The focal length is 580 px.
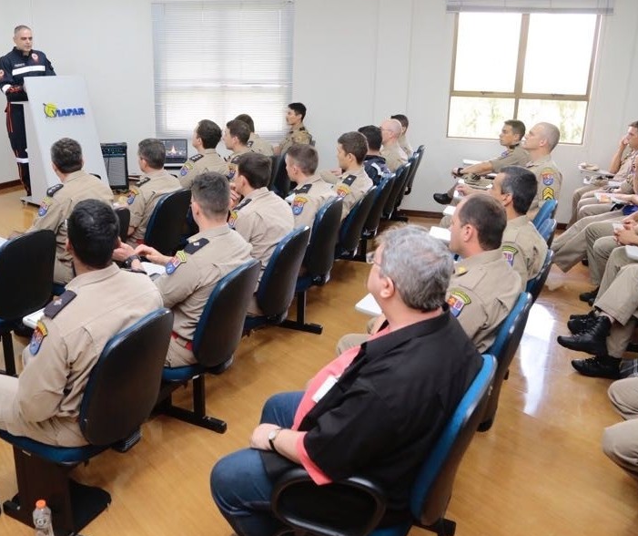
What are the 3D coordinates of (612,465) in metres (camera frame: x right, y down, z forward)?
(1.28, 0.86, 2.52)

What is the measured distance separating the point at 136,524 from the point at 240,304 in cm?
90

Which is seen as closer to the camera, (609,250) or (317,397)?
(317,397)

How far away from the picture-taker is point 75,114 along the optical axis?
21.6 ft

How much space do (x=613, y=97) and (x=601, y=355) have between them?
384cm

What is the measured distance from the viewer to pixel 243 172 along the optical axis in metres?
3.32

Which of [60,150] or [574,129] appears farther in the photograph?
[574,129]

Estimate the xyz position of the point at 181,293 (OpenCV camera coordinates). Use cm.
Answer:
(-57, 10, 241)

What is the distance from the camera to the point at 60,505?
2016mm

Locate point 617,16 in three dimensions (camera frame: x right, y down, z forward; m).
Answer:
(3.06, -2.57, 5.79)

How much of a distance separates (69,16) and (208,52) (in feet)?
6.20

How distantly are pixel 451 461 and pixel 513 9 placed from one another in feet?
19.4

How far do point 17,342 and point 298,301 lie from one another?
1684 millimetres

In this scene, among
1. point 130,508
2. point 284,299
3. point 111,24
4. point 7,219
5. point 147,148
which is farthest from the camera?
point 111,24

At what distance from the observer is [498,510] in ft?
7.37

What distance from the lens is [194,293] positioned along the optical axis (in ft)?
8.07

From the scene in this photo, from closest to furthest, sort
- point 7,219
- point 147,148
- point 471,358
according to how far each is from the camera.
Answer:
point 471,358 < point 147,148 < point 7,219

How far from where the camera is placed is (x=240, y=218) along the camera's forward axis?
3225 millimetres

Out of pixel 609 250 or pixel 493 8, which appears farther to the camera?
pixel 493 8

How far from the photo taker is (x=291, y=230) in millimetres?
3292

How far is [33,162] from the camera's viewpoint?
6389mm

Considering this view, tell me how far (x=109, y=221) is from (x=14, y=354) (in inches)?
71.6

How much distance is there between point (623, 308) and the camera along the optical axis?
315 cm
